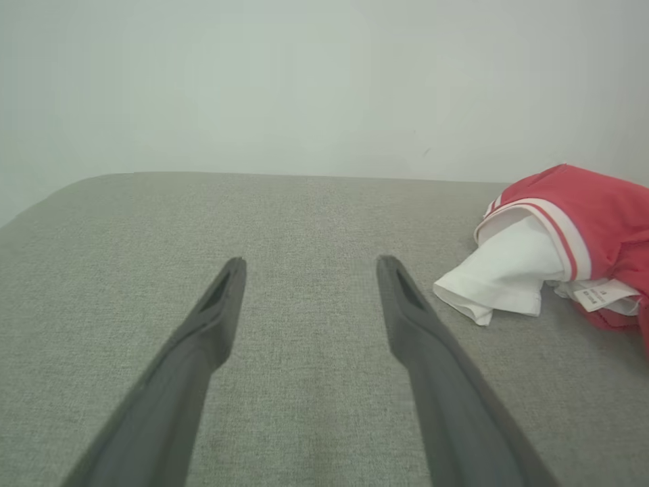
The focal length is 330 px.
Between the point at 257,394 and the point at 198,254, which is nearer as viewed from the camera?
the point at 257,394

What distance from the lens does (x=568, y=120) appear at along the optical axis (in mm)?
641

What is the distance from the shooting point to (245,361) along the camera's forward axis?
0.201 m

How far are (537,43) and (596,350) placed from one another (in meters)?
0.563

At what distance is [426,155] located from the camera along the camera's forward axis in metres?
0.654

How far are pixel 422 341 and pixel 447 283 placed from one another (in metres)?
0.184

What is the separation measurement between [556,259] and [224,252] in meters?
0.254

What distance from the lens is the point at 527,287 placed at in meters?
0.241

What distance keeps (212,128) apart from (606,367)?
0.616 meters

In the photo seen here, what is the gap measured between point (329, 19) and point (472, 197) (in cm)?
36.3

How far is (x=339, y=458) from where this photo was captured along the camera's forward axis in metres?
0.166

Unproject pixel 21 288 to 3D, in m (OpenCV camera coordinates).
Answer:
(-0.242, 0.036, 0.240)

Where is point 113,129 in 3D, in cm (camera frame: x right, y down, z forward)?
(-38.4, -20.8, 57.4)

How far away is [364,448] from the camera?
0.170m

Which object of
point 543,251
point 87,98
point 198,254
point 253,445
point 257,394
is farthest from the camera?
point 87,98

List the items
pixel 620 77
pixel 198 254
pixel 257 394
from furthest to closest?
pixel 620 77
pixel 198 254
pixel 257 394

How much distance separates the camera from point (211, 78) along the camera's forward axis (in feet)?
1.817

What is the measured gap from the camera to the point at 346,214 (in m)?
0.359

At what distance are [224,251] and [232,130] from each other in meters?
0.386

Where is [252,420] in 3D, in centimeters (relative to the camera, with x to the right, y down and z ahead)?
(-4.0, 9.9, 17.6)

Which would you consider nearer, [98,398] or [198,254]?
[98,398]

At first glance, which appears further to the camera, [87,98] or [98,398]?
[87,98]

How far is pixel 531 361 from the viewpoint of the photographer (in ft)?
0.724
